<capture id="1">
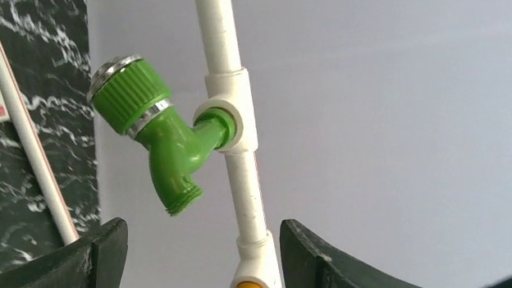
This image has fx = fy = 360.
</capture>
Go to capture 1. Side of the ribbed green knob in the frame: left.
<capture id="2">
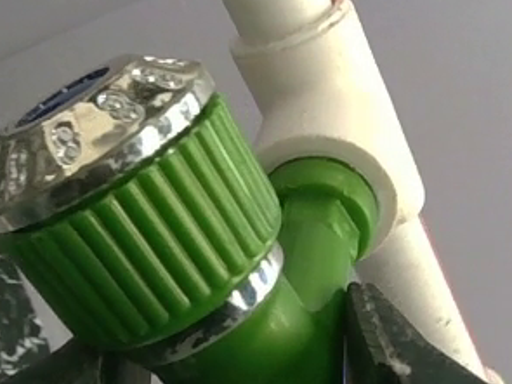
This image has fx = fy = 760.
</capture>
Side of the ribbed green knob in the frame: left.
